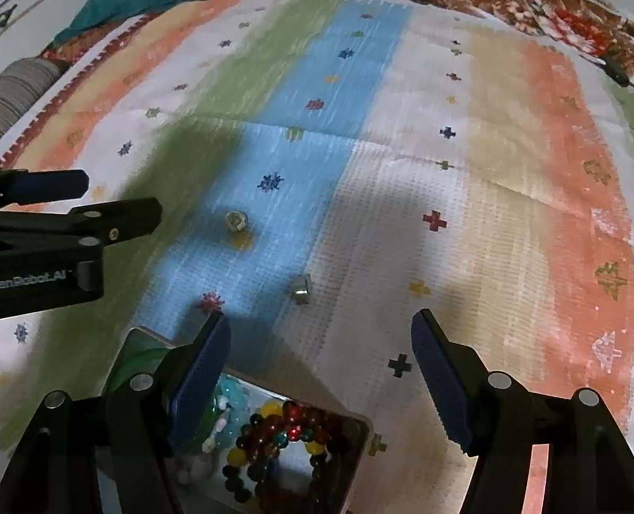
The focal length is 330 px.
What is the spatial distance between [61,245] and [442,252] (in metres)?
0.24

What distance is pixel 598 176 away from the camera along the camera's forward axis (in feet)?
0.85

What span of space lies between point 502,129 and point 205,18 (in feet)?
1.75

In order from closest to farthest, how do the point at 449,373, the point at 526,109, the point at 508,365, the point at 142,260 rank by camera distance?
the point at 449,373 → the point at 508,365 → the point at 142,260 → the point at 526,109

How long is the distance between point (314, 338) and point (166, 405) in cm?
15.4

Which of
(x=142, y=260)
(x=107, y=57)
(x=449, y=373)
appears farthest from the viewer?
(x=107, y=57)

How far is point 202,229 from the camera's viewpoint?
264 mm

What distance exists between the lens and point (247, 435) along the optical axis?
0.619 ft

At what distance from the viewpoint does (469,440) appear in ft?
0.21

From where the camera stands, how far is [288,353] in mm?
217

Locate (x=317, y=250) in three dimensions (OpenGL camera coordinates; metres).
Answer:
(0.001, 0.005, -0.248)

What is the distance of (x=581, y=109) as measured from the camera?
1.030 feet

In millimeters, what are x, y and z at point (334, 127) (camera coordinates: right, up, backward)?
(17, 128, -304)

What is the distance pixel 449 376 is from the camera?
8.4 cm

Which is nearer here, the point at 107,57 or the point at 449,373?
the point at 449,373

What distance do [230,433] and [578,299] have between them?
29.0cm

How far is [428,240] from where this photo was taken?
242 mm

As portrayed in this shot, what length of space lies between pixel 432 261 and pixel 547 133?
23.7cm

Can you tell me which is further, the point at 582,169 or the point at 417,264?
the point at 582,169

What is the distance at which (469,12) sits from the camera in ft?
1.43

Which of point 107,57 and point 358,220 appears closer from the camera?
point 358,220

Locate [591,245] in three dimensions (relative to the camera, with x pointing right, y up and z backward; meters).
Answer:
(0.258, 0.007, -0.228)

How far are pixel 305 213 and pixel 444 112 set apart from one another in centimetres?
19.3
